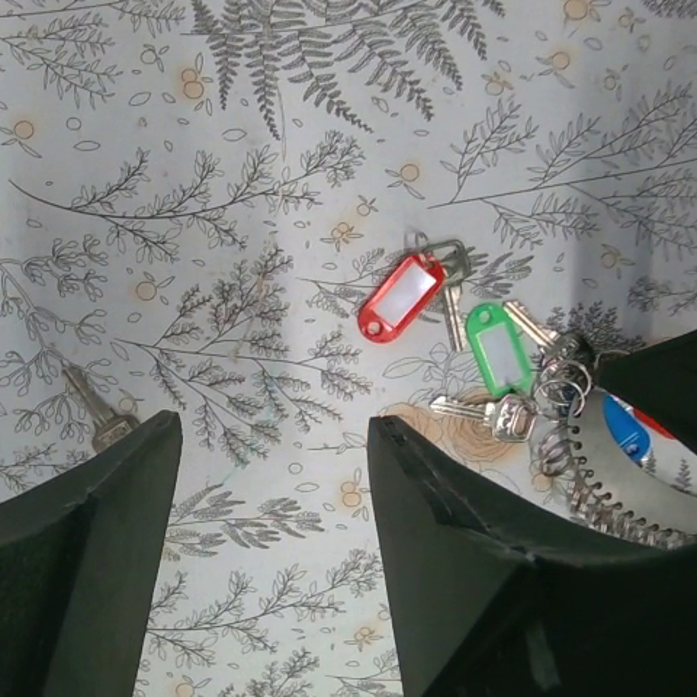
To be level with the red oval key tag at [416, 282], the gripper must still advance 116 millimetres.
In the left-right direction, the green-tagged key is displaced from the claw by 110 millimetres to the right.
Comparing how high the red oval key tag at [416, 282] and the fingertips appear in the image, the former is higher.
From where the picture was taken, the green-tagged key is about 274 millimetres away.
